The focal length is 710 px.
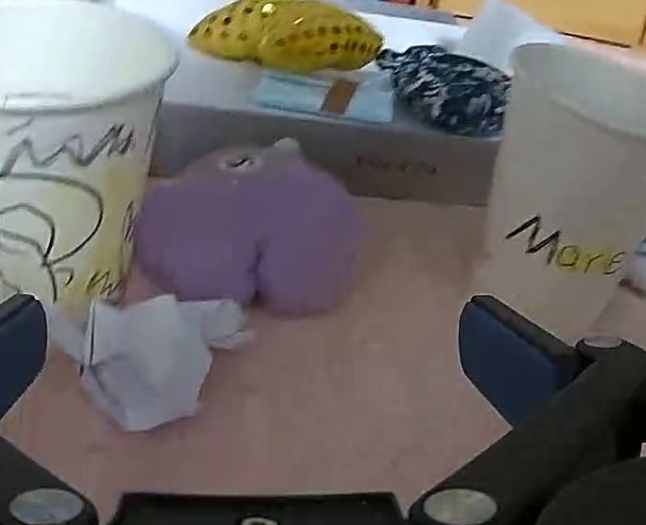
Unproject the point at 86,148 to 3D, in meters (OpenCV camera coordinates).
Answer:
(-0.055, -0.026, 0.156)

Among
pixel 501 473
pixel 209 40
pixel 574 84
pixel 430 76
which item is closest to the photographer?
pixel 501 473

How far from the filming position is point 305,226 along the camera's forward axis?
0.236 meters

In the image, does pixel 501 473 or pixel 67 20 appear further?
pixel 67 20

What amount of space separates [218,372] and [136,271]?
0.150 ft

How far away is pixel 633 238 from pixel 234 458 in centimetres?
14.5

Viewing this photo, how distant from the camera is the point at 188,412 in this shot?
0.623 ft

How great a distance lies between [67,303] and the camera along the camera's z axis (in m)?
0.187

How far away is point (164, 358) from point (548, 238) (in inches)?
5.02

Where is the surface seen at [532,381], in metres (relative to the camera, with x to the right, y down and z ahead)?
(0.034, 0.020, 0.112)

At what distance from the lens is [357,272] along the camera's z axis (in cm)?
26.3

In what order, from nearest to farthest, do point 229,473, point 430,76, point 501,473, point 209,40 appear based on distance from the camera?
point 501,473, point 229,473, point 430,76, point 209,40

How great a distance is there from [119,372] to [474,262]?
6.13 inches

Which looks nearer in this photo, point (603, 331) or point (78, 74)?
point (78, 74)

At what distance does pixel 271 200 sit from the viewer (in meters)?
0.234

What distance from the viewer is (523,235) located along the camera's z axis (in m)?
0.232

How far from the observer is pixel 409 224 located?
0.295 meters

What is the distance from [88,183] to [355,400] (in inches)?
3.98

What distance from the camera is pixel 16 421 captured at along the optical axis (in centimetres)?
17.6

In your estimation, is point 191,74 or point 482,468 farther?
point 191,74

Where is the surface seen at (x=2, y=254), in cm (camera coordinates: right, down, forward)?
(-8.2, 0.0, 17.0)

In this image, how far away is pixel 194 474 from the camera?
0.177 m
